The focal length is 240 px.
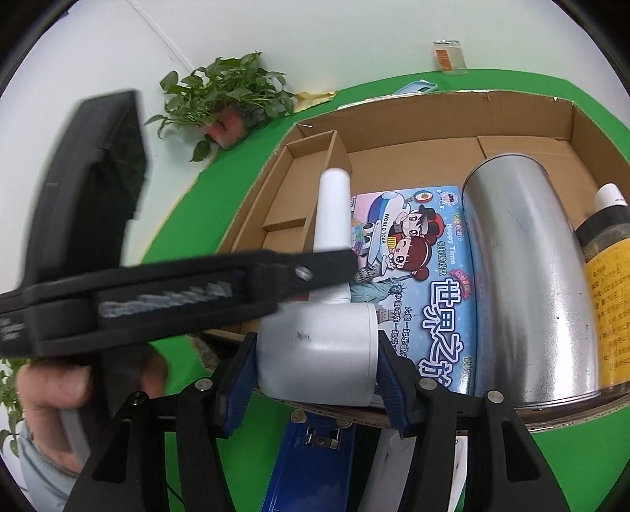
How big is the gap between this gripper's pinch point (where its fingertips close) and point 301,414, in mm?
82

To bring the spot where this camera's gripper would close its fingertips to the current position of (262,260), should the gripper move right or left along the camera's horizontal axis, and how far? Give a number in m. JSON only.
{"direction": "left", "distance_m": 0.019}

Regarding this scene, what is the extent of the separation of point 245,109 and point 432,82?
26.29 inches

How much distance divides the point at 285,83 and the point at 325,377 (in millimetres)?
945

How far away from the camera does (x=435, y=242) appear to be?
0.18m

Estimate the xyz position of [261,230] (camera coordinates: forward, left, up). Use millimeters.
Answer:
(267, 62, 49)

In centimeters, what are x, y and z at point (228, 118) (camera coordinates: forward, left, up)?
(70.8, 31.5, 56.2)

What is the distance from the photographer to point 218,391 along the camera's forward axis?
7.0 centimetres

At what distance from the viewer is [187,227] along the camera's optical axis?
554 mm

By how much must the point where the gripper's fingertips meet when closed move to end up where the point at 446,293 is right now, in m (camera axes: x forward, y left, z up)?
(0.026, -0.091, 0.023)

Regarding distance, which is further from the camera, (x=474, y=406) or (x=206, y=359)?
(x=206, y=359)

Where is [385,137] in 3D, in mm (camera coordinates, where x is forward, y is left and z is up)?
(319, -105, 209)

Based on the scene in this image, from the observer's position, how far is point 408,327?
0.517 ft

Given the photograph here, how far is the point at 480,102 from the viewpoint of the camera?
209 millimetres

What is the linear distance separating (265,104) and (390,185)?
690 mm

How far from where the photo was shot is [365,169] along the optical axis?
1.064 ft

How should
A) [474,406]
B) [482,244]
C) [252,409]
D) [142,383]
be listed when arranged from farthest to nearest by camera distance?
[252,409]
[482,244]
[142,383]
[474,406]

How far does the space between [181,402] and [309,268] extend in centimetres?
7.3

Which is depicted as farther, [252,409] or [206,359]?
[252,409]

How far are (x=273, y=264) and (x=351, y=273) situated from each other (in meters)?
0.05

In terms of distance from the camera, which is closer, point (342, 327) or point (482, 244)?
point (342, 327)

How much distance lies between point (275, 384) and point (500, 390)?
11.1 centimetres

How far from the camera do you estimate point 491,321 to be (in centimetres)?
10.7

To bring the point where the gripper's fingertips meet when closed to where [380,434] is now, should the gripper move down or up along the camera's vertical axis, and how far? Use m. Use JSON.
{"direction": "down", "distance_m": 0.075}

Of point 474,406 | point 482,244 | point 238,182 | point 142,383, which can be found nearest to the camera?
point 474,406

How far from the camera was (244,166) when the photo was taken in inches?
23.26

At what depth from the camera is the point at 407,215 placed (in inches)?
8.02
